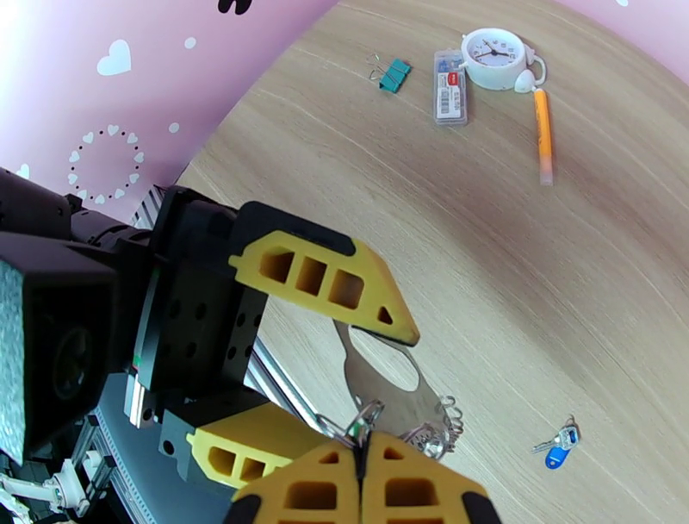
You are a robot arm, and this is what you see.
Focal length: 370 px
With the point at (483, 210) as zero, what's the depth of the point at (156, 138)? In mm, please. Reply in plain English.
213 millimetres.
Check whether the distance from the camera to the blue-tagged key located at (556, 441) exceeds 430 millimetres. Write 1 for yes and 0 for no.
0
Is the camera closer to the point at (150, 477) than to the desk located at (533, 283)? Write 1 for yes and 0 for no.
0
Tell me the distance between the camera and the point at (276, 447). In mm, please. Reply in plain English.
I'd say 107 millimetres.
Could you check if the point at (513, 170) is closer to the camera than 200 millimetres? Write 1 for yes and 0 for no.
0
